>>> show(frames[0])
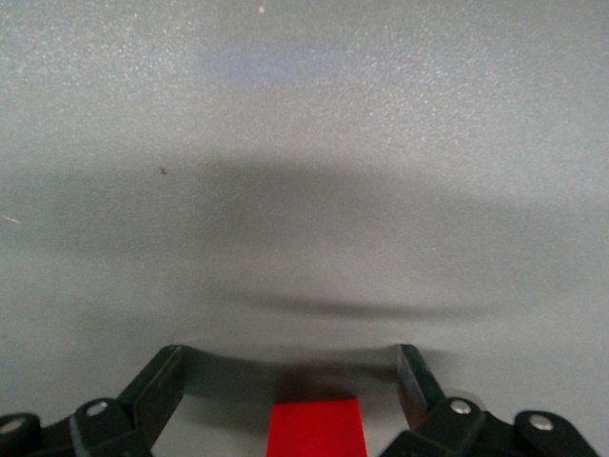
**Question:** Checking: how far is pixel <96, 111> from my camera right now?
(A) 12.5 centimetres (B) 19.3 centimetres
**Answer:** (A) 12.5 centimetres

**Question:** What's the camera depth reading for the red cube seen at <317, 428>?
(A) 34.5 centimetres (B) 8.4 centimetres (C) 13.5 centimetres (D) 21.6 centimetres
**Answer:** (C) 13.5 centimetres

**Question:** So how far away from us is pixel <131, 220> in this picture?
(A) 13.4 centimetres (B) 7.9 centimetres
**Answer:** (A) 13.4 centimetres

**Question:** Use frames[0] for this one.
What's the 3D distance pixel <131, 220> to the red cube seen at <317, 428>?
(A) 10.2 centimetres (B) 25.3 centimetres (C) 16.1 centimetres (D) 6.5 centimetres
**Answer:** (A) 10.2 centimetres

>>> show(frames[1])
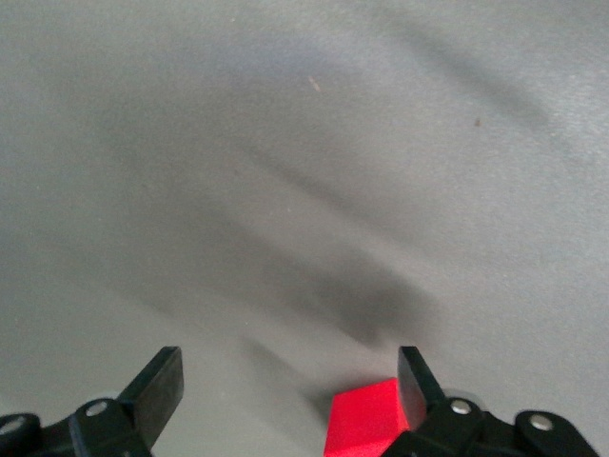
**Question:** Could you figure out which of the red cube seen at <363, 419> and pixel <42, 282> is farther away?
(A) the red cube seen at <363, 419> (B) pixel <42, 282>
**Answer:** (B) pixel <42, 282>

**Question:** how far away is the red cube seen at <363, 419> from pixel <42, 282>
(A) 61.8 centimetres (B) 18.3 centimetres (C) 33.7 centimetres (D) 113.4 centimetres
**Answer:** (B) 18.3 centimetres

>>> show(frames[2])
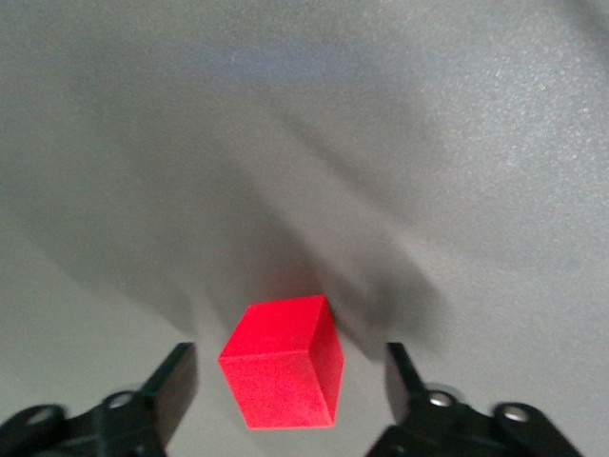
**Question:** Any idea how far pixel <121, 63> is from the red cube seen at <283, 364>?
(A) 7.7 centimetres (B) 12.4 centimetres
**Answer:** (B) 12.4 centimetres

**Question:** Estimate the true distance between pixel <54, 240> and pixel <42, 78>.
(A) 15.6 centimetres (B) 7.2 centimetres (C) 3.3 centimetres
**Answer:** (B) 7.2 centimetres

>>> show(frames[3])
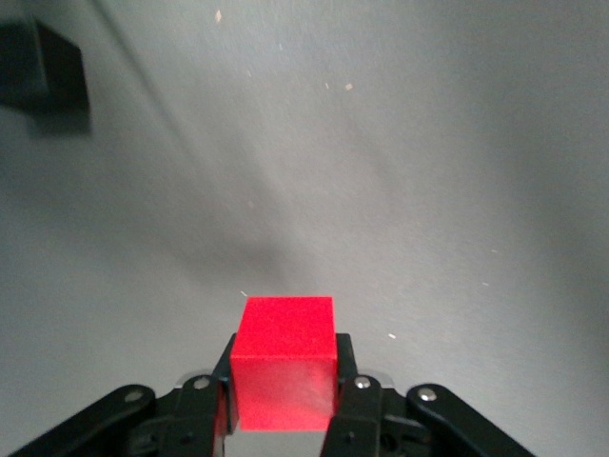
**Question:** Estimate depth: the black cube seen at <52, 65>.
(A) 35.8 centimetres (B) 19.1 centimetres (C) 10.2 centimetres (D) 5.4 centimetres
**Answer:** (B) 19.1 centimetres

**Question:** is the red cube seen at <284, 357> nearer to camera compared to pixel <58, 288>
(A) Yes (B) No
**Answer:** (A) Yes

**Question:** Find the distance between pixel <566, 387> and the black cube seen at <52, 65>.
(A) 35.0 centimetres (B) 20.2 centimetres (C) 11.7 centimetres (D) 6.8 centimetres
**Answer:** (A) 35.0 centimetres

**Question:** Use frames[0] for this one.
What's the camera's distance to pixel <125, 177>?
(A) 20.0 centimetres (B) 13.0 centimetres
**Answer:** (B) 13.0 centimetres

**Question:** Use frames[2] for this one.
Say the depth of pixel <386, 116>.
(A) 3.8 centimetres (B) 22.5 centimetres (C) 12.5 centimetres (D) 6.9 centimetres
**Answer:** (C) 12.5 centimetres

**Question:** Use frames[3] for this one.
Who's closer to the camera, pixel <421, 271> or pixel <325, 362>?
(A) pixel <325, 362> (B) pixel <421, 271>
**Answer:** (A) pixel <325, 362>

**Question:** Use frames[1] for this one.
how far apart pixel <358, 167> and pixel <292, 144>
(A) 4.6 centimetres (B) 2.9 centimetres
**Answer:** (B) 2.9 centimetres

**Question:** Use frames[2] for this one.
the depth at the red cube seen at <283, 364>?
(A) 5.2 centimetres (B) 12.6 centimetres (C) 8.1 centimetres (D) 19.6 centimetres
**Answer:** (B) 12.6 centimetres

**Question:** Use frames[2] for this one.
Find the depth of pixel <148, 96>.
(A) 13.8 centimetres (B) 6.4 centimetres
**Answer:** (A) 13.8 centimetres

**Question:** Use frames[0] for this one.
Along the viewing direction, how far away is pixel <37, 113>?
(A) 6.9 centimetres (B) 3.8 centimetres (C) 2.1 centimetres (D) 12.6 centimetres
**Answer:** (D) 12.6 centimetres

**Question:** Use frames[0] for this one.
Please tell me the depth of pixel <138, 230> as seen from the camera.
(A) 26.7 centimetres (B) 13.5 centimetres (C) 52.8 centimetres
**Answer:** (B) 13.5 centimetres

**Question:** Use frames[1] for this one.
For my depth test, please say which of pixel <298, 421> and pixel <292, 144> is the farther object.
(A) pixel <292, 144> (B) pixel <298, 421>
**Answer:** (B) pixel <298, 421>

